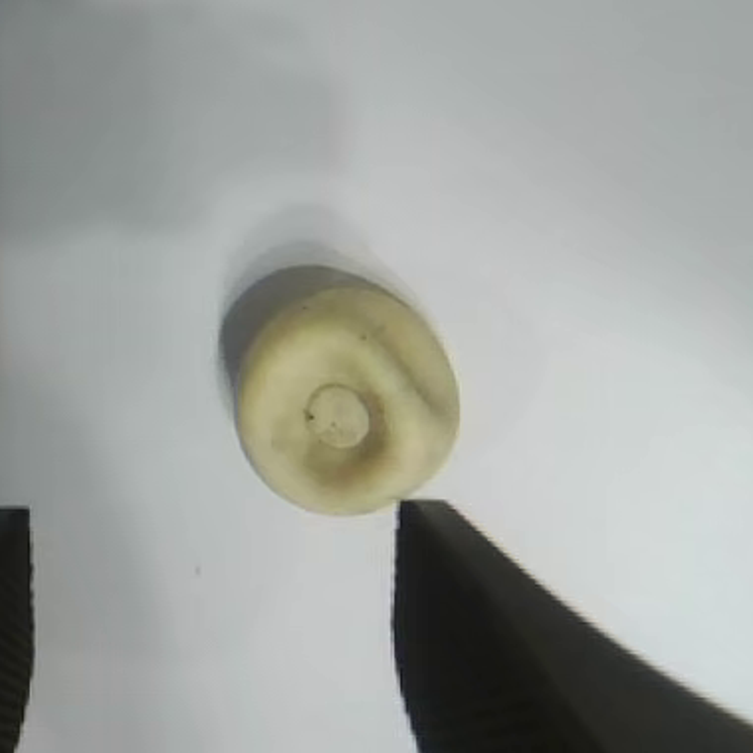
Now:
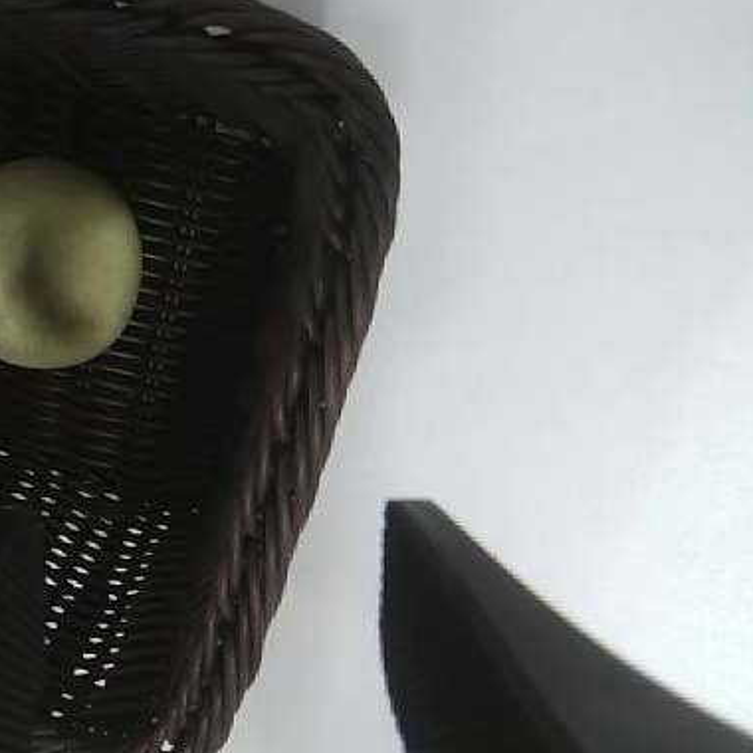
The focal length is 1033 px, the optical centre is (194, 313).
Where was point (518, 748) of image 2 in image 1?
on the gripper
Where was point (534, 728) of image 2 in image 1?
on the gripper
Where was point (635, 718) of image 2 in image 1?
on the gripper
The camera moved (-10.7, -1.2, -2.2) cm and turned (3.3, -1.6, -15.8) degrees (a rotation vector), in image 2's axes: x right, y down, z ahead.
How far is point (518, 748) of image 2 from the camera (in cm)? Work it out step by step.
In image 1: it moves with the camera, so can't triangulate
Estimated depth ≈ 7.9 cm
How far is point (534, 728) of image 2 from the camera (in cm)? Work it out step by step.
In image 1: it moves with the camera, so can't triangulate
Estimated depth ≈ 7.6 cm
